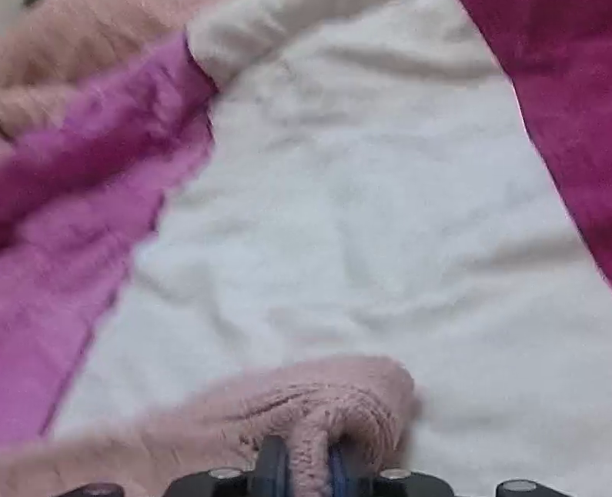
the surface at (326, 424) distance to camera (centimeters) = 13
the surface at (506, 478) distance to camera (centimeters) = 15
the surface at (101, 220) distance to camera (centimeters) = 51
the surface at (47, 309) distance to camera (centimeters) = 42
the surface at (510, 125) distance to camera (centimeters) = 32
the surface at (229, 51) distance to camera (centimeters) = 56
